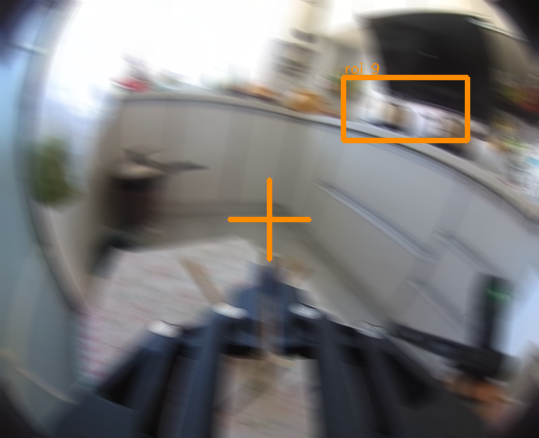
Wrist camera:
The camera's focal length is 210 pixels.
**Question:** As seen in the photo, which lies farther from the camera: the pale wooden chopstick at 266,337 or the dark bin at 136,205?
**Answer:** The dark bin.

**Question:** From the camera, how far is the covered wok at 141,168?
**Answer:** 81.4 cm.

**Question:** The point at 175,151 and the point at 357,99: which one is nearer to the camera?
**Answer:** The point at 175,151.

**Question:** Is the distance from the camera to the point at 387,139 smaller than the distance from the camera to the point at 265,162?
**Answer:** Yes.

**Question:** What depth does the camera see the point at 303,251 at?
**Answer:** 124.0 cm.

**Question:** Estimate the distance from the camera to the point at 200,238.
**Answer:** 114.1 cm.

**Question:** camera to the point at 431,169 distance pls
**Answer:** 58.6 cm.

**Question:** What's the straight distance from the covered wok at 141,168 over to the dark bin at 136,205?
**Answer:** 18.9 cm.

